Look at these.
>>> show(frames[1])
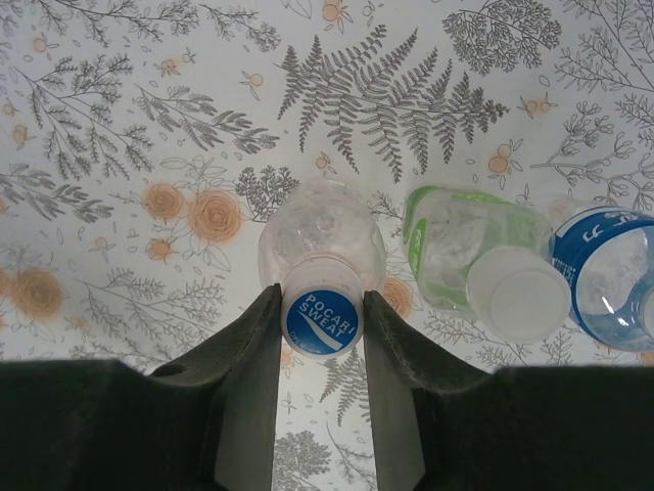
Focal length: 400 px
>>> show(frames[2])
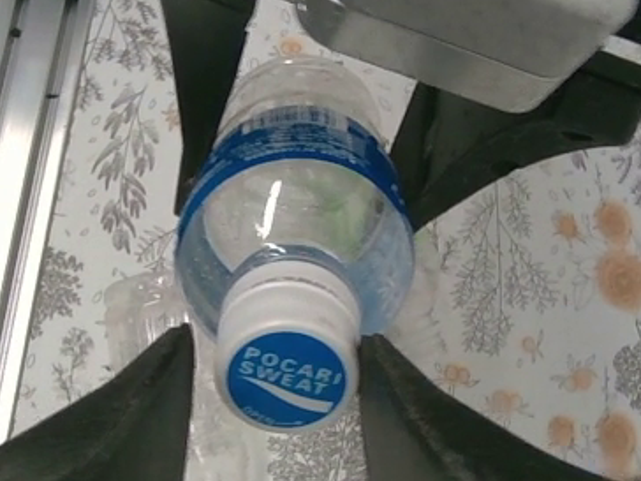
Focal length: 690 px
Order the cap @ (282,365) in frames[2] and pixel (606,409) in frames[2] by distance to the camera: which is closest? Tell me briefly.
It looks like the cap @ (282,365) in frames[2] is nearer.

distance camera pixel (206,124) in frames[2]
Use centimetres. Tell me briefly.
It's 19.6 centimeters away.

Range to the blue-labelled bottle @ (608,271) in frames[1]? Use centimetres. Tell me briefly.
The depth is 18.1 centimeters.

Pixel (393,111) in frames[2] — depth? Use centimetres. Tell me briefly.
Roughly 48.0 centimeters.

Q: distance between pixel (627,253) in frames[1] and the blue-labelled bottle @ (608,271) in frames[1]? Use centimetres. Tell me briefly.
I get 1.1 centimeters.

